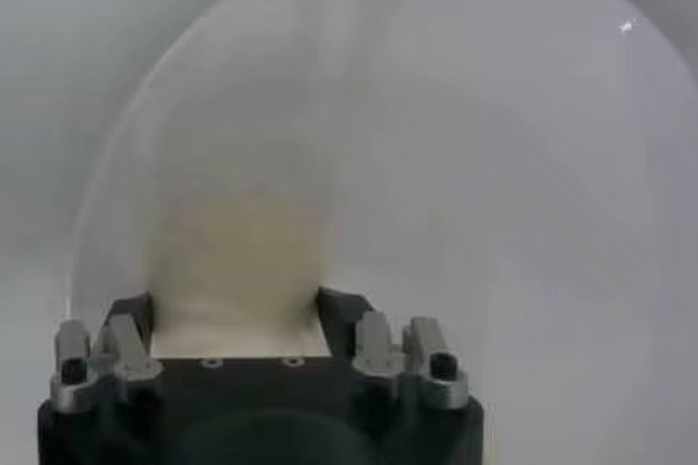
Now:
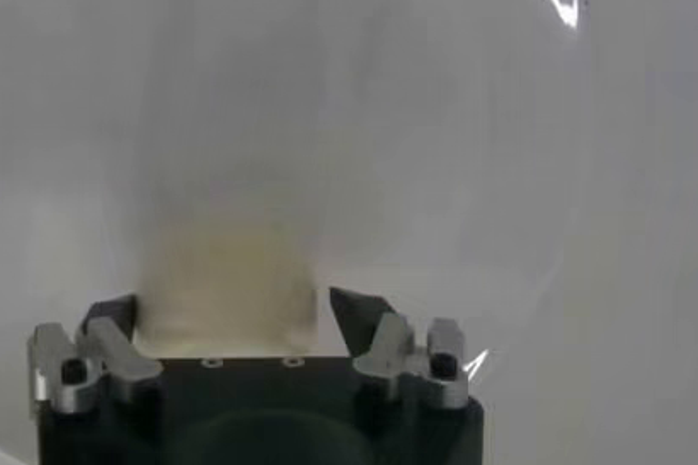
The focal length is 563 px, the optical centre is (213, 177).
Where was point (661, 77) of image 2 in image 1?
out of view
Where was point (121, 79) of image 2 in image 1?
[310, 263]
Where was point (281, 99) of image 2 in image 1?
[449, 273]
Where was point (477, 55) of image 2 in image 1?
[631, 225]
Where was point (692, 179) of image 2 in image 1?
out of view
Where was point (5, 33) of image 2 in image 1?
[217, 231]
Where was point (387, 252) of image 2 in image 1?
[547, 410]
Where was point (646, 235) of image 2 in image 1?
out of view
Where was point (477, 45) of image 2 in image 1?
[631, 215]
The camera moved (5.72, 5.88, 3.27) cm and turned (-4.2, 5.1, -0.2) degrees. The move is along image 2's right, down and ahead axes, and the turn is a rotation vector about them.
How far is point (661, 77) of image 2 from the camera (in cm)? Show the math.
Same point in image 1: out of view, so can't triangulate
Depth by eye ≈ 28.9 cm
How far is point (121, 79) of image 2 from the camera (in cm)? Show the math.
Same point in image 1: (310, 263)
Lens distortion: small
Corrected for the turn = (310, 263) rotated by (4.2, -5.1, 0.2) degrees = (258, 221)
Shift in y = 221 − 79 = 142 px
Pixels from centre = 221 − 177 = 44 px
Depth = (focal length × move down − pixels from centre × move ahead) / shift = (563 × 5.88 − 44 × 3.27) / 142 = (3310.44 − 143.88) / 142 = 3166.56 / 142 = 22.3 cm
